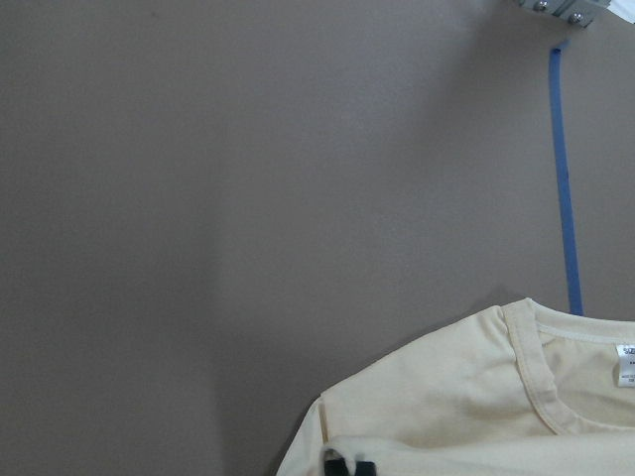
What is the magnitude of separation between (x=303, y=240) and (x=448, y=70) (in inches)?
6.48

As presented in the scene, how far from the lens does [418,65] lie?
0.309m

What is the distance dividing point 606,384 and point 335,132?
8.88 inches

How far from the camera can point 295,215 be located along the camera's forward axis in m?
0.255

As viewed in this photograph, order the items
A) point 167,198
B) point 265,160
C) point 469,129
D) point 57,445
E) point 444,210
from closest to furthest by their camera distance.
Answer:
point 57,445
point 167,198
point 265,160
point 444,210
point 469,129

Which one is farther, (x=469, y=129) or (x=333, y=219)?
(x=469, y=129)

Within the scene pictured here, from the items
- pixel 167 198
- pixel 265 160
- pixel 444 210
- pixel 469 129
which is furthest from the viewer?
pixel 469 129

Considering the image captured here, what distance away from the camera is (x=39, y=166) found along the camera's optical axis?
0.734ft

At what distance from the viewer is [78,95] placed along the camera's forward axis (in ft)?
0.783

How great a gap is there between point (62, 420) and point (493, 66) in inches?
13.26

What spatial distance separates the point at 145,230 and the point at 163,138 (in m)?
0.052

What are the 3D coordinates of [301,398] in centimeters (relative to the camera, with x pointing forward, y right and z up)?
(23.0, -0.8, -7.8)

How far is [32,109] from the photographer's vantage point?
230mm

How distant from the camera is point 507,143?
313 mm

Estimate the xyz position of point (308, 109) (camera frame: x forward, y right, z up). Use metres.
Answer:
(0.276, -0.006, 0.078)

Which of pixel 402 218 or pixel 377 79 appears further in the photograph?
pixel 377 79

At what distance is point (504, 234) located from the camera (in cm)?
29.2

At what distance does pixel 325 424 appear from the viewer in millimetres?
226

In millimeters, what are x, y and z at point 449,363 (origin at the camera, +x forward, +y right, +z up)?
(252, 72, -67)

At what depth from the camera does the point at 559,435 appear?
0.836ft

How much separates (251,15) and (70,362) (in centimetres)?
21.9

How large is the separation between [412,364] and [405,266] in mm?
55

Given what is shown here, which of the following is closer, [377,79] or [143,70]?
[143,70]
